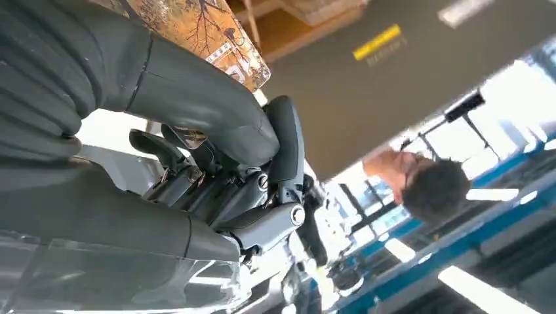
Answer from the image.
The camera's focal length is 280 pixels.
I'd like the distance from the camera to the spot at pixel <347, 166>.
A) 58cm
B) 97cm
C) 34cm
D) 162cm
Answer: C)
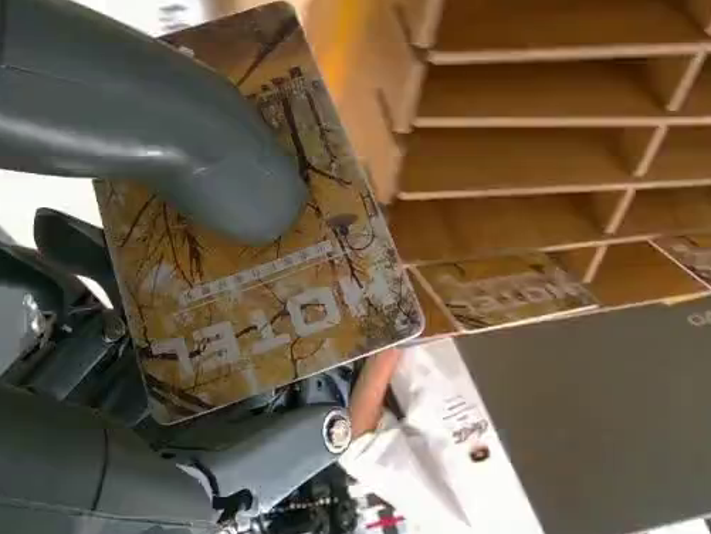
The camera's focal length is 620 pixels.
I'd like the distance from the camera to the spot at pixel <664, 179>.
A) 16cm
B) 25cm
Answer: B)
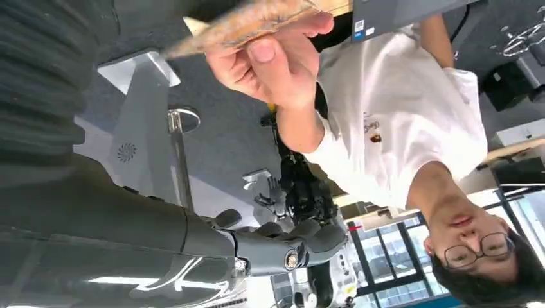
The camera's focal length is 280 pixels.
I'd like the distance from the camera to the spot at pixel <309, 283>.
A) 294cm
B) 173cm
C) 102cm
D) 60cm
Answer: B)
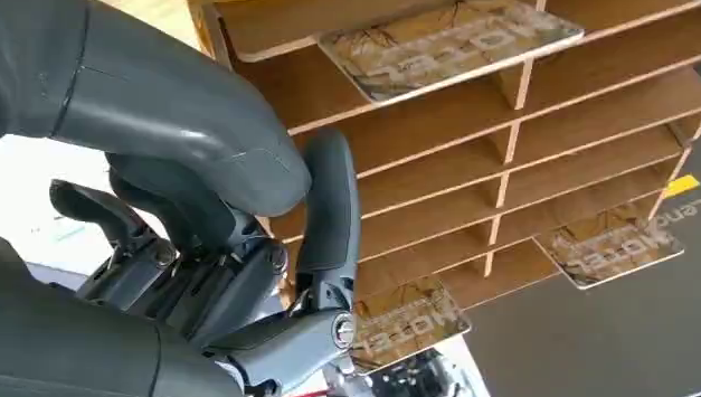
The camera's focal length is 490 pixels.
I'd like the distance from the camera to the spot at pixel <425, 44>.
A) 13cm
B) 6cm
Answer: A)
